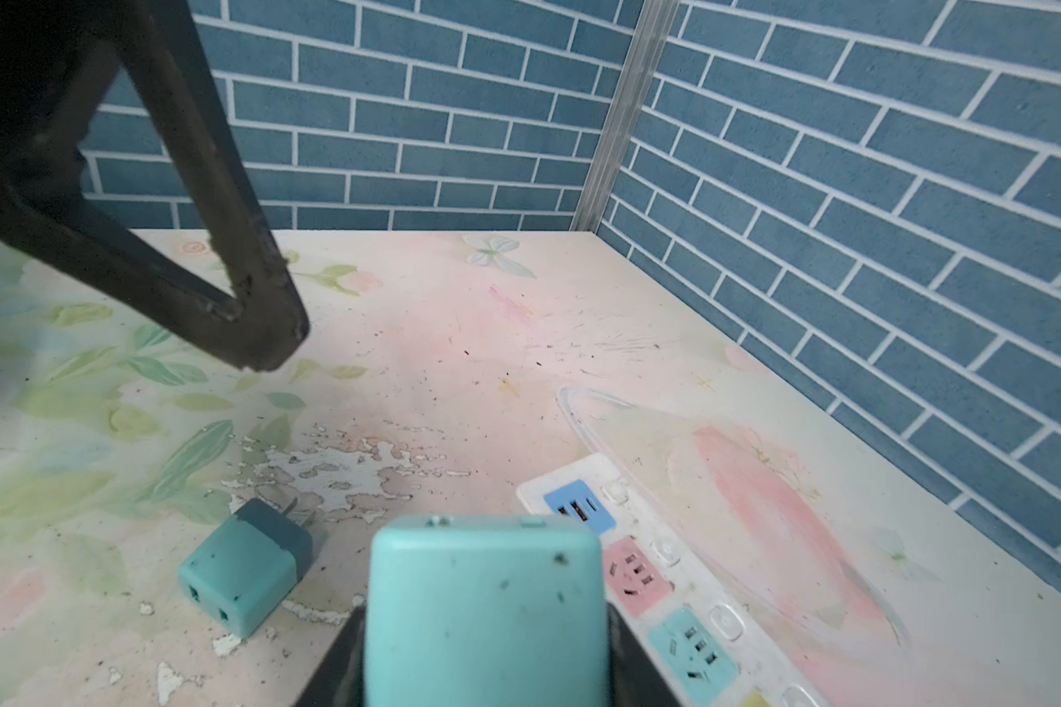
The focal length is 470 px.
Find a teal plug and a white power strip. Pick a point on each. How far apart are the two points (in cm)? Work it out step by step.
Teal plug: pixel (245, 568), depth: about 21.9 cm
White power strip: pixel (714, 693), depth: about 22.5 cm
Offset across the image: about 23.0 cm
Depth offset = 22.5 - 21.9 = 0.6 cm
Straight-line distance = sqrt(offset across the image^2 + depth offset^2) = sqrt(23.0^2 + 0.6^2) = 23.0 cm
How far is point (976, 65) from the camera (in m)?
0.395
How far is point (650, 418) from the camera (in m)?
0.434
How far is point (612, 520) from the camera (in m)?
0.291
